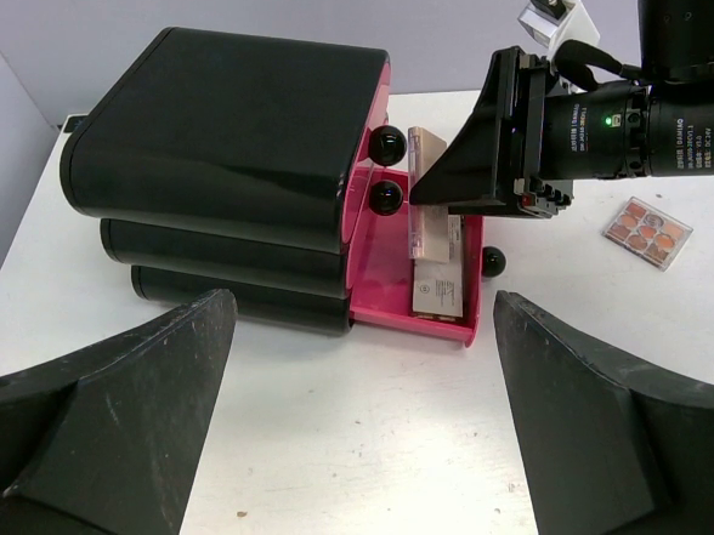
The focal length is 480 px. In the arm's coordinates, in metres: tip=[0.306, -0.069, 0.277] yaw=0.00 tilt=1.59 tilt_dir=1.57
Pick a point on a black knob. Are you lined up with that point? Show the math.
Black knob: at (386, 140)
Where the gripper would land if lowered vertically: (359, 500)
Offset right in the image ≈ 0.013 m
Offset up in the image ≈ 0.203 m
Image right, in the arm's axes = (cos(yaw), sin(yaw)) = (cos(0.00), sin(0.00)) = (1.000, 0.000)
Image up, in the arm's axes = (-sin(yaw), cos(yaw)) = (0.000, 1.000)
Move = offset right × image right + offset up × image up = 0.013 × (1.000, 0.000) + 0.203 × (0.000, 1.000) = (0.013, 0.203) m
Target = tip + move = (0.306, -0.069) + (0.013, 0.203) = (0.319, 0.134) m
Distance to move = √(0.013² + 0.203²) = 0.203 m
Lined up (within 0.02 m)? 0.203 ≥ 0.02, so no
